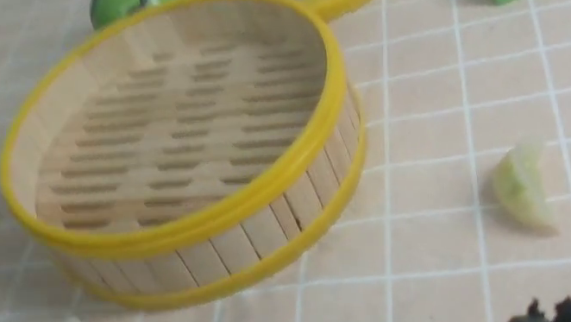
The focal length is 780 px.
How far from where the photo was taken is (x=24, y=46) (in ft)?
2.323

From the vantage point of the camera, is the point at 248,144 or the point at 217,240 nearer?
the point at 217,240

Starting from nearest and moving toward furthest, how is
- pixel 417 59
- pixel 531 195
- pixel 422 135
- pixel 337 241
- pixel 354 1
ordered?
1. pixel 531 195
2. pixel 337 241
3. pixel 422 135
4. pixel 417 59
5. pixel 354 1

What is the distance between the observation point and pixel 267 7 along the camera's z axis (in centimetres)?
51.8

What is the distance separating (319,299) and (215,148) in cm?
11.9

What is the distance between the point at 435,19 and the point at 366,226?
179 mm

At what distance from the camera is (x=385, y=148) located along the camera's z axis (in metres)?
0.478

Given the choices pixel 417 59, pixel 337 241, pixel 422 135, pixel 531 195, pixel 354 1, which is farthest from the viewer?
pixel 354 1

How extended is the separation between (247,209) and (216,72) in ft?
0.533

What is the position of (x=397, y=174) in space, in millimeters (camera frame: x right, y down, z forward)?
(65, 8, 461)

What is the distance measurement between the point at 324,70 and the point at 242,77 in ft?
0.244

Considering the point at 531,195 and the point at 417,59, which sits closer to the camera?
the point at 531,195

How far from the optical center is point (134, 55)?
558mm

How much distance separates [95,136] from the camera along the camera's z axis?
0.526 metres

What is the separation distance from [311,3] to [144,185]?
0.189 meters

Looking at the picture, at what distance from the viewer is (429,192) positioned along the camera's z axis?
44.4 centimetres

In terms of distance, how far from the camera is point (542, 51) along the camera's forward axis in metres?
0.493

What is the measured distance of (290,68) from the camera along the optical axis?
1.664ft

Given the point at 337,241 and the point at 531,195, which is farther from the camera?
the point at 337,241

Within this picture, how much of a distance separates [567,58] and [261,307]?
0.237 metres

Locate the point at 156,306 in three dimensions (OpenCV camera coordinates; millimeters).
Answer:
(-74, 84, 443)

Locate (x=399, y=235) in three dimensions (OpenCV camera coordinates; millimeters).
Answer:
(62, 41, 431)

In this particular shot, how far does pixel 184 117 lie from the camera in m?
0.513
